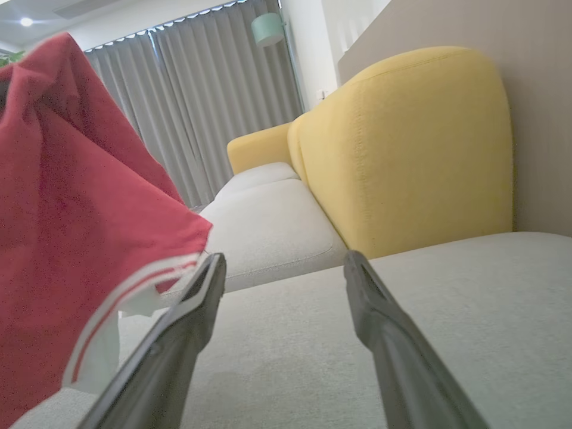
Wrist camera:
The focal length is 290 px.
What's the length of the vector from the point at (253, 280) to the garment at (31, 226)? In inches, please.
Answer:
18.8 inches.
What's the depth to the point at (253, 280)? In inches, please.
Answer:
24.9 inches.
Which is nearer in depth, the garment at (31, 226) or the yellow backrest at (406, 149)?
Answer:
The garment.
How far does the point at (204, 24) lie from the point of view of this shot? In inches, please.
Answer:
135.4 inches.
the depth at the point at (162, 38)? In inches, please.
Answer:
135.7 inches.
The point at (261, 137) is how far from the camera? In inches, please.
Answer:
113.4 inches.
